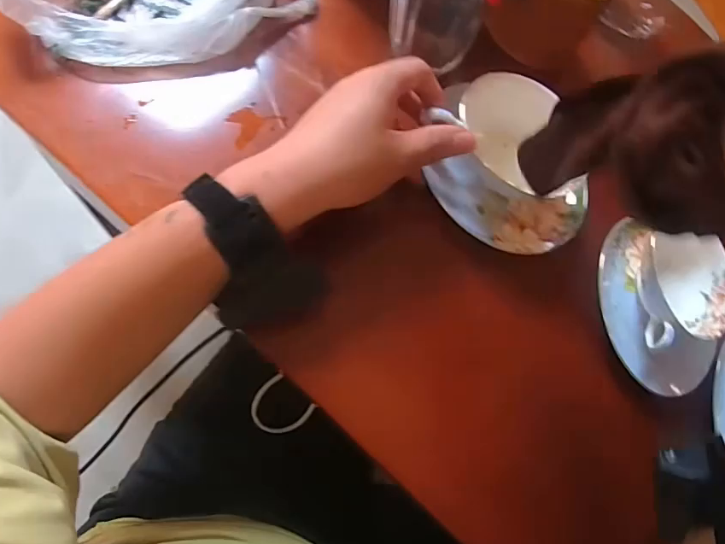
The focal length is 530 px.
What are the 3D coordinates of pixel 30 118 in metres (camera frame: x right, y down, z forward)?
(-0.274, -0.143, 0.374)

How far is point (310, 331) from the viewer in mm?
344

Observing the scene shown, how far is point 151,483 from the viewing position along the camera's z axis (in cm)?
43.7

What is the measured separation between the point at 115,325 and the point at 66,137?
7.77 inches

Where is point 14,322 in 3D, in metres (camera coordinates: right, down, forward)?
(-0.200, 0.027, 0.256)

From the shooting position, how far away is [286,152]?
0.297 meters

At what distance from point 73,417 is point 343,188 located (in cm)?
22.6

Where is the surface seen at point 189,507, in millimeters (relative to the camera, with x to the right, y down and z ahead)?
(-149, 216, 426)

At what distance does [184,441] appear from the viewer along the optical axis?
1.539 ft

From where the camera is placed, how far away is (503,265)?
0.379m

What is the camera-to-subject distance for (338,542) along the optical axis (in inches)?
16.87

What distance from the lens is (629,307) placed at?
1.287ft

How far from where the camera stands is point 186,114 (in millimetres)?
389

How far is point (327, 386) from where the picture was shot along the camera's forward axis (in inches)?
13.33

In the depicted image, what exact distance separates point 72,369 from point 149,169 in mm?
168
